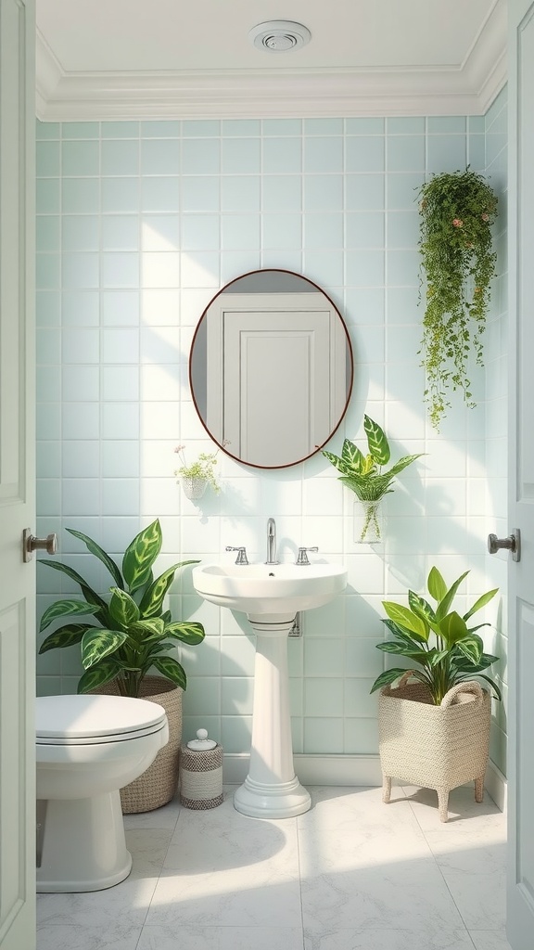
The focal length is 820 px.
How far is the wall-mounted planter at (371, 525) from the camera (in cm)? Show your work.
Endpoints: (369, 501), (369, 545)
Actual span ≈ 16.5 cm
Apparent span = 545 − 501 = 44 px
Distance from the camera = focal length × actual span ÷ apparent span = 820 × 16.5 ÷ 44 = 307.5 cm
